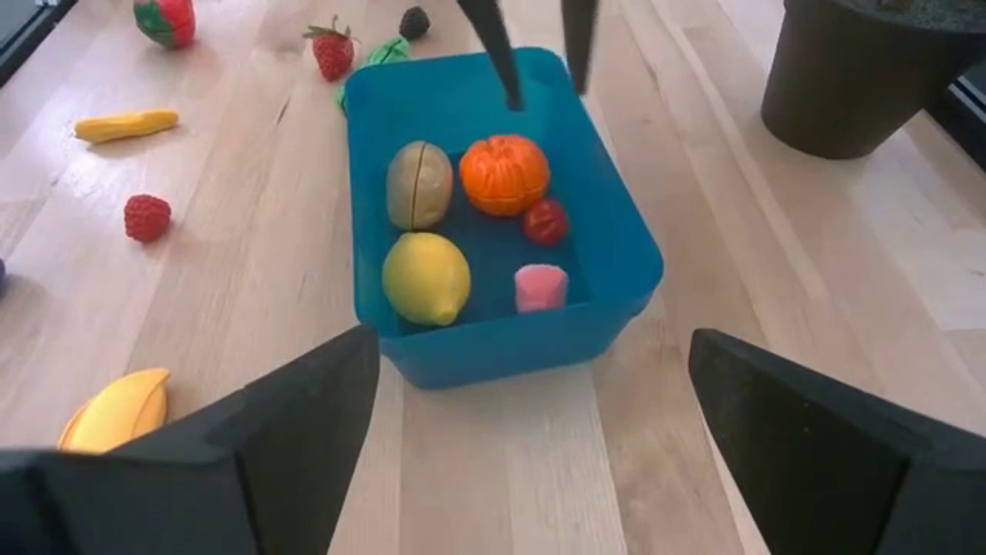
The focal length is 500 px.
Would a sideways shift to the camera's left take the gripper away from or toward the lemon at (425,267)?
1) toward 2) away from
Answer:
1) toward
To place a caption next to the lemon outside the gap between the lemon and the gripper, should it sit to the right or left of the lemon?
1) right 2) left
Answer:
2) left
